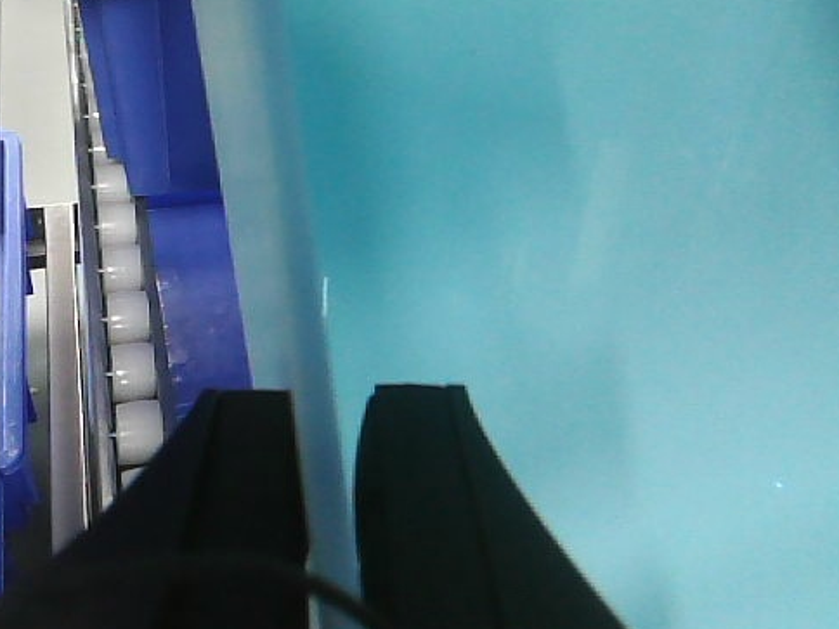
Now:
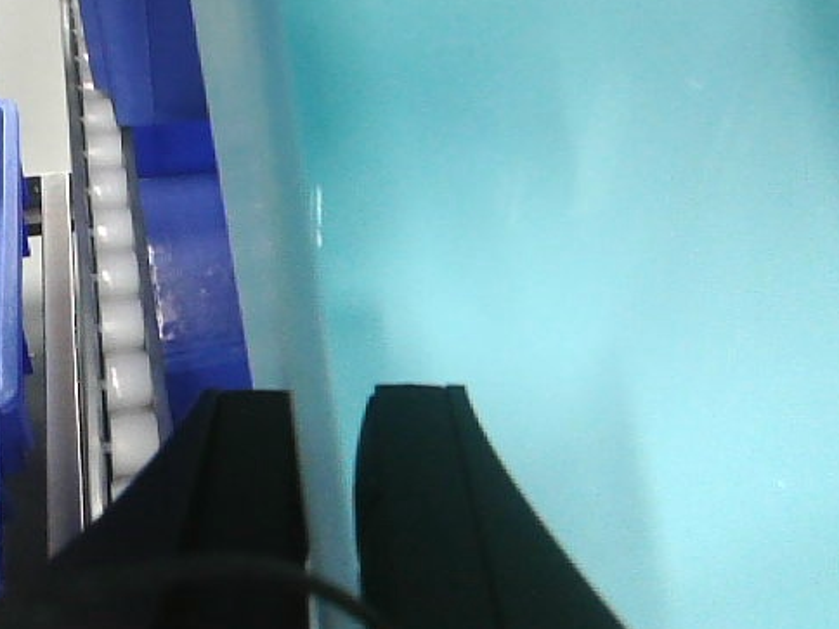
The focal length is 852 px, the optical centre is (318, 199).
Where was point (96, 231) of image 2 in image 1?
[105, 272]
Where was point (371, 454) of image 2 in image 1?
on the gripper
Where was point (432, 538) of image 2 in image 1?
on the gripper
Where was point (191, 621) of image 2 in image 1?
on the gripper
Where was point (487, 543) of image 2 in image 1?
on the gripper
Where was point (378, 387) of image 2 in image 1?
on the gripper
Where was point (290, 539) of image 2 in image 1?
on the gripper
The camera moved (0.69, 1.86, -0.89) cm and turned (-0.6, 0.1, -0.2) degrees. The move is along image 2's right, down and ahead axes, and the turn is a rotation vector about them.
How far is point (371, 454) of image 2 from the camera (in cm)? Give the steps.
Same point in image 1: it moves with the camera, so can't triangulate
Depth by eye ≈ 9.5 cm
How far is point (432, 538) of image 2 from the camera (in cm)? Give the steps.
Same point in image 1: it moves with the camera, so can't triangulate
Depth by eye ≈ 8.1 cm
